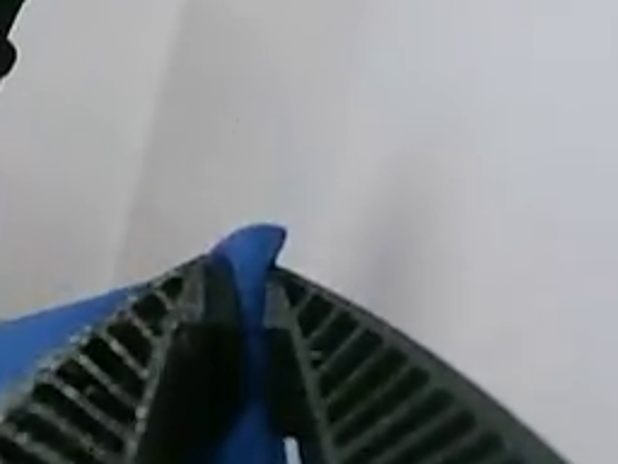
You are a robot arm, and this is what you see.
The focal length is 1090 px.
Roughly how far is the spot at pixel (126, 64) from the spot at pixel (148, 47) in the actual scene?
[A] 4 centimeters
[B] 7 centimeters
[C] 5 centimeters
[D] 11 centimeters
A

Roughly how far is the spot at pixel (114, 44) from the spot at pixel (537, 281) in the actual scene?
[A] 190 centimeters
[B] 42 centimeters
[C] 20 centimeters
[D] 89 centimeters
D

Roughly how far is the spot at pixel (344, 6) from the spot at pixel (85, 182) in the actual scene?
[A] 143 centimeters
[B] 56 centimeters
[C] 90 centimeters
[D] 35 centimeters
B

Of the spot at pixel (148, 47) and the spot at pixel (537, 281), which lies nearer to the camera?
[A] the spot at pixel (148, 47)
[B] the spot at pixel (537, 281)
B

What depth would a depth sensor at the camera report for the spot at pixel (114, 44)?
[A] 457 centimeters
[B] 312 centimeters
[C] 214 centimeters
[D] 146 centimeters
D

